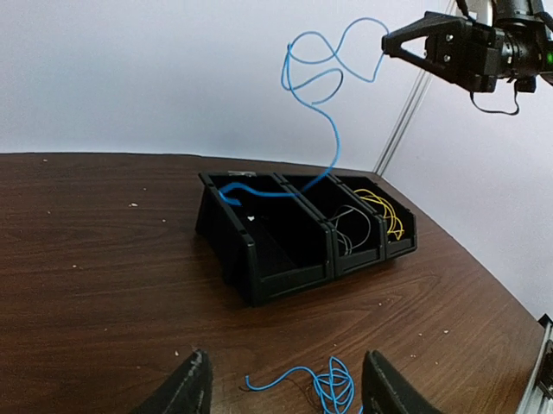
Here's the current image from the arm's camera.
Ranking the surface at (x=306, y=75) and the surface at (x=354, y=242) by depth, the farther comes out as the surface at (x=306, y=75).
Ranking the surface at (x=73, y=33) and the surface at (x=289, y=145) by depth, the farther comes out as the surface at (x=289, y=145).
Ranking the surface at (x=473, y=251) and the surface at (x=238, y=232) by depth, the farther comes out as the surface at (x=473, y=251).
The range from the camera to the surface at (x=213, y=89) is 54.2 cm.
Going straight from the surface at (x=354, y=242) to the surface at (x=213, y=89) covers 40.5 cm.
